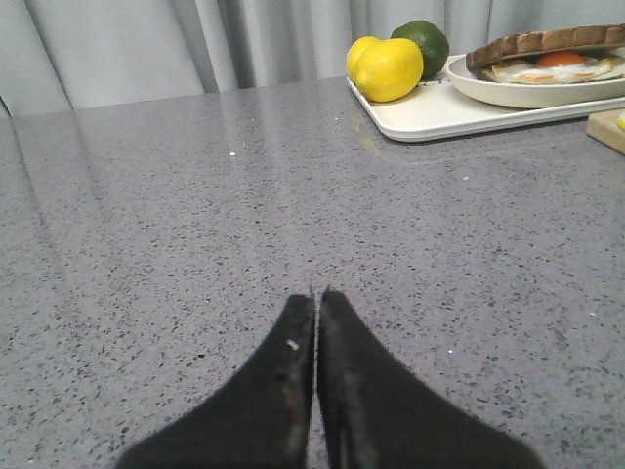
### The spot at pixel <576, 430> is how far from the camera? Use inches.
The spot at pixel <576, 430> sits about 6.3 inches away.

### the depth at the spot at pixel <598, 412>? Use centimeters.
Looks like 16.4 centimeters.

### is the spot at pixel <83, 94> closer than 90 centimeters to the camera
Yes

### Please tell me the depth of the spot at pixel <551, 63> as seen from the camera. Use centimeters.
Close to 46.2 centimeters.

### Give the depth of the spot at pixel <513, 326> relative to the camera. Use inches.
Roughly 8.0 inches.

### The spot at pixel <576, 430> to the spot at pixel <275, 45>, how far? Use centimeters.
Roughly 62.4 centimeters.

